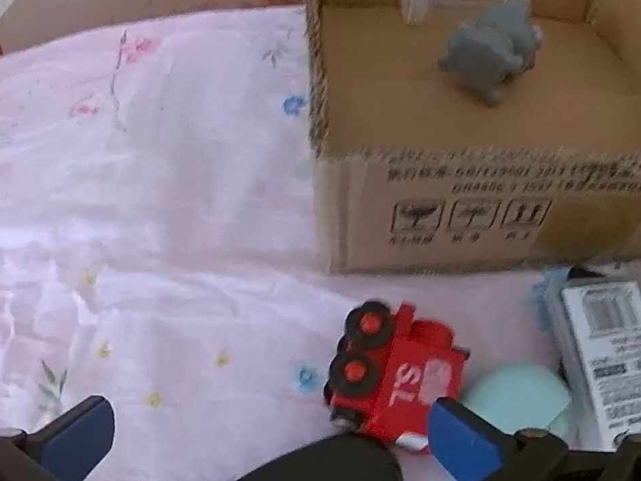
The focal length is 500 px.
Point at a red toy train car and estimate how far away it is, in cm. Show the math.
Position in the image: (395, 364)
Endpoints: (337, 353), (459, 392)
Apparent span = sqrt((459 - 337)^2 + (392 - 353)^2) = 128 px
Physical span ≈ 4.8 cm
Depth = focal length * physical span / apparent span = 500 * 4.8 / 128 = 18.8 cm
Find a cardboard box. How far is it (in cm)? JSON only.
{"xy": [548, 184], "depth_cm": 17.2}
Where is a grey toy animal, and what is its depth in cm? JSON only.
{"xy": [488, 50], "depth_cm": 23.2}
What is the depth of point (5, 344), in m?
0.223
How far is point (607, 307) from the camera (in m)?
0.187
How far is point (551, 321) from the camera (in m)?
0.207
